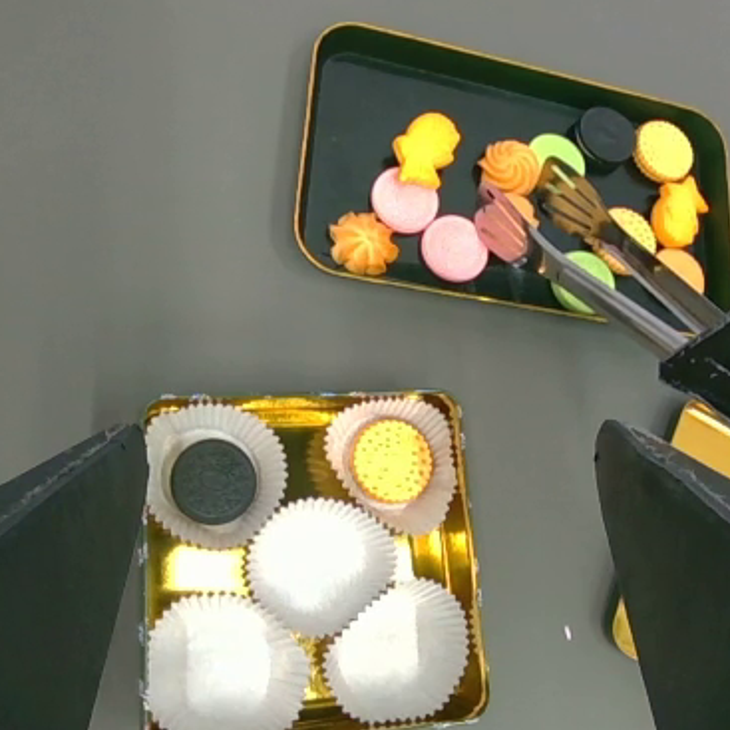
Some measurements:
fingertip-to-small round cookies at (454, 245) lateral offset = right: 5.5 cm
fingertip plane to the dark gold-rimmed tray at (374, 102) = 38.3 cm
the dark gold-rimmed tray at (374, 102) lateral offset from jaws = right: 0.3 cm
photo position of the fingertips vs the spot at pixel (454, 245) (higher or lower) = lower
